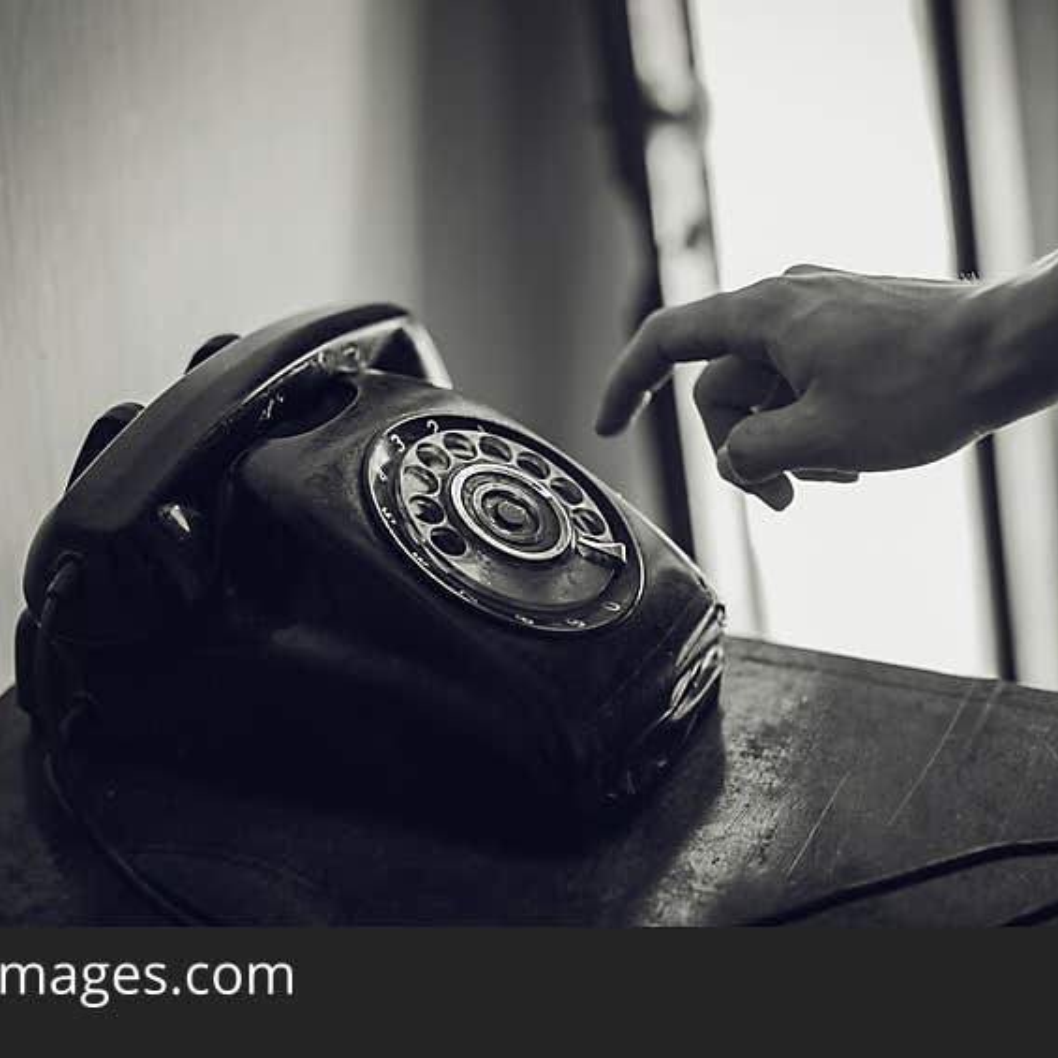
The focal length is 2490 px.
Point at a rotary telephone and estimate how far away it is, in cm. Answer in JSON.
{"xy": [366, 579], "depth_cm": 82.9}
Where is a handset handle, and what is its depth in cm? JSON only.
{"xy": [190, 457], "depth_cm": 83.2}
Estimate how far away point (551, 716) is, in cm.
80.7
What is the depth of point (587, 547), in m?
0.89
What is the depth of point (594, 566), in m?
0.88
